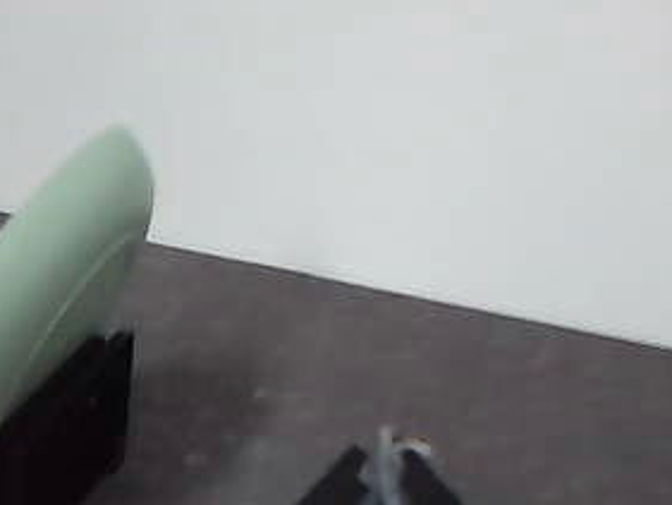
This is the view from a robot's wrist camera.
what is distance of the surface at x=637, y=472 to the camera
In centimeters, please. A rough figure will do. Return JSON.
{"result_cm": 63}
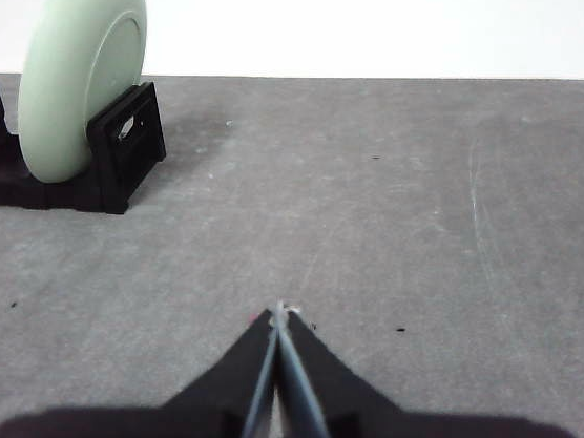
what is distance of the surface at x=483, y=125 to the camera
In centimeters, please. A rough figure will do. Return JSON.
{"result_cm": 55}
